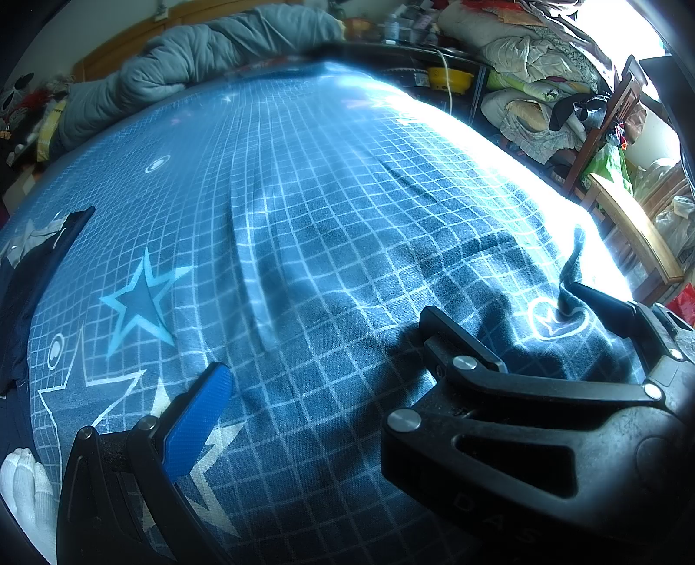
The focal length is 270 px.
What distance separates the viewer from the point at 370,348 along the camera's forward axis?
0.130 meters

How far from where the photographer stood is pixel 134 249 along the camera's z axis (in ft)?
0.593

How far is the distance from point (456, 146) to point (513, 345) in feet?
0.806

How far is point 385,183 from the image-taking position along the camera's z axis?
0.212 m

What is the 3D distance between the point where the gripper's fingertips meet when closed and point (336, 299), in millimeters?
33

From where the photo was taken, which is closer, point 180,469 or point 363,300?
point 180,469

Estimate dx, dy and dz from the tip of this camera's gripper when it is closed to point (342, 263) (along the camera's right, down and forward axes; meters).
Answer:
(-0.002, -0.051, 0.032)

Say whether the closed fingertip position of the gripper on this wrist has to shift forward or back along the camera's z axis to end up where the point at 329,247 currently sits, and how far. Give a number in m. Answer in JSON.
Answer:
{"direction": "forward", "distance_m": 0.041}

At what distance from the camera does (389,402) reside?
0.117m

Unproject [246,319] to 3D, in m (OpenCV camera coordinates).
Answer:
(-0.057, 0.017, 0.144)

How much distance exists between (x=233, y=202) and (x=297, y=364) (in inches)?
6.09

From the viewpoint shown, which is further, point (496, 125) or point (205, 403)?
point (496, 125)

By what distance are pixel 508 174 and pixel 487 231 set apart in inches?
4.74

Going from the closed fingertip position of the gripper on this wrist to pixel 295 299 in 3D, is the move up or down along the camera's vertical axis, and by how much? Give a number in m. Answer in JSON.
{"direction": "up", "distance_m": 0.029}

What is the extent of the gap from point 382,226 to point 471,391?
0.135m

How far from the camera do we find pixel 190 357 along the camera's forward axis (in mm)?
131

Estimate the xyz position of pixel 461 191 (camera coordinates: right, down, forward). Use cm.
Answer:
(9.9, -8.4, 20.2)

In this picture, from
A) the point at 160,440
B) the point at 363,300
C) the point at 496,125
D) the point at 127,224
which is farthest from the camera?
the point at 496,125

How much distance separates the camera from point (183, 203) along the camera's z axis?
0.213 meters

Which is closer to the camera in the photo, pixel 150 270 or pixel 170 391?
pixel 170 391

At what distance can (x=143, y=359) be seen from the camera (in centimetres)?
12.7

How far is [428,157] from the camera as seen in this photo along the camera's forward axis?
24.0 centimetres

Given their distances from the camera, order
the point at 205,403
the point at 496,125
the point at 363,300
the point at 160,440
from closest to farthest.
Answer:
1. the point at 160,440
2. the point at 205,403
3. the point at 363,300
4. the point at 496,125

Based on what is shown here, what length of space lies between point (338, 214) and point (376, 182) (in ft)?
0.176

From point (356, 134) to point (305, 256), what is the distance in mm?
195

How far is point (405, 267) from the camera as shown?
0.519 ft

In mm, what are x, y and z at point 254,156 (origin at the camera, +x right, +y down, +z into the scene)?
(-101, -145, 254)
